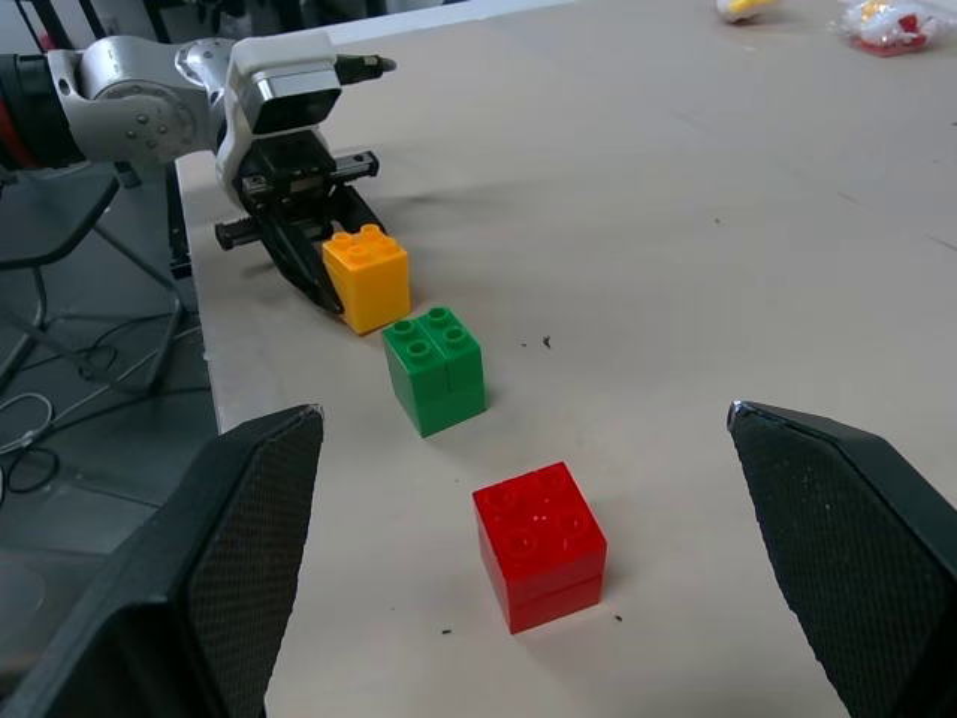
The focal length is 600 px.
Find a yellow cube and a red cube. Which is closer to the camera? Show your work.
Yellow cube: at (367, 265), depth ≈ 27.1 cm
Red cube: at (543, 545), depth ≈ 16.2 cm
Compare the depths: 16.2 < 27.1
Answer: red cube
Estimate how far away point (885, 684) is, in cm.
6.5
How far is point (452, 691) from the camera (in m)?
0.168
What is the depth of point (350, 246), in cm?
28.1
